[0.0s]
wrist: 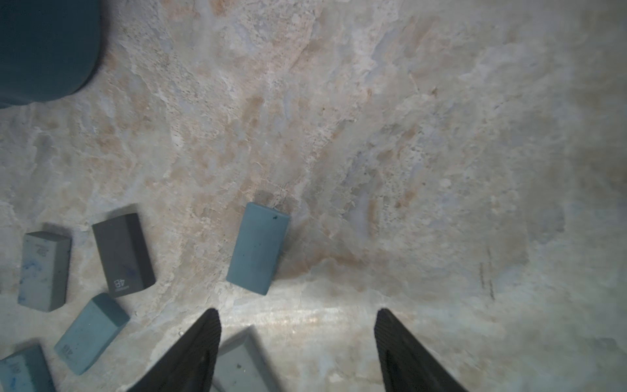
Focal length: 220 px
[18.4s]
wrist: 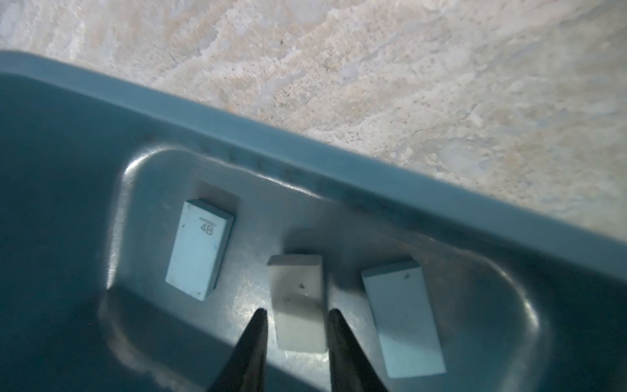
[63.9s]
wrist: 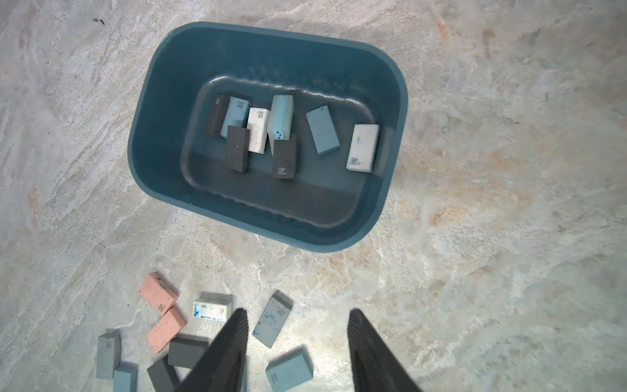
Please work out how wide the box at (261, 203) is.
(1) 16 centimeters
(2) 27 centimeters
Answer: 1
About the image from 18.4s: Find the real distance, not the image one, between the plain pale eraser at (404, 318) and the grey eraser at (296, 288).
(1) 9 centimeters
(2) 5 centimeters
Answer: 2
